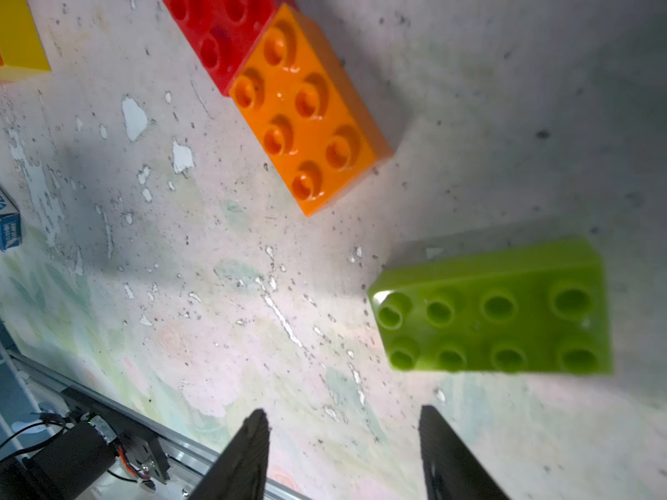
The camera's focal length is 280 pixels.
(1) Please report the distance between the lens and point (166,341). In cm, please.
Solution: 21.7 centimeters.
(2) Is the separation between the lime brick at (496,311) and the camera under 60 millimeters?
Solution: no
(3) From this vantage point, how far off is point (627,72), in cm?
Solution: Around 6.7 centimeters.
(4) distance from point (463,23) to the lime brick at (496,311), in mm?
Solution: approx 75 millimeters
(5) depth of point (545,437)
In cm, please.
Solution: About 10.5 centimeters from the camera.
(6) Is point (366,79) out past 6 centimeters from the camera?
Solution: yes
